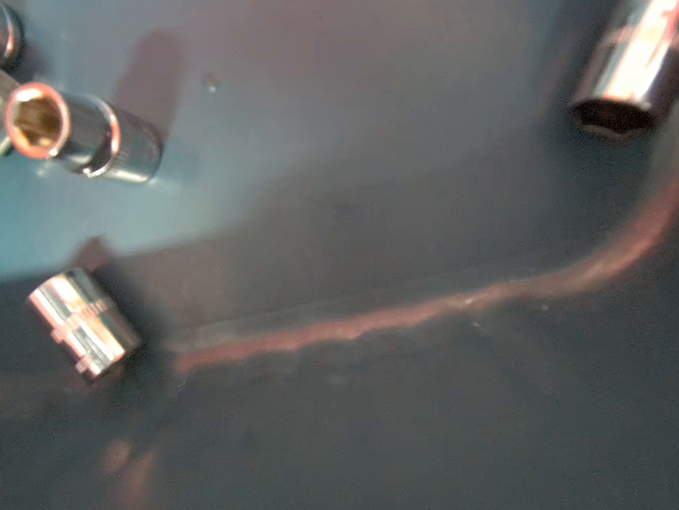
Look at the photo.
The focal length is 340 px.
[request] Give me the range from the camera to point (x=140, y=442).
[reply] 68 millimetres
[request] Say the depth of point (x=144, y=25).
[reply] 88 millimetres
[request] Going by depth from the camera, is point (x=331, y=305) the nearer one relative to point (x=95, y=115)? True or false?
[reply] False
[request] Of point (x=353, y=174) and point (x=229, y=483), which one is farther from the camera?
[reply] Point (x=353, y=174)
[request] What's the camera depth reading for point (x=76, y=119)?
[reply] 66 millimetres
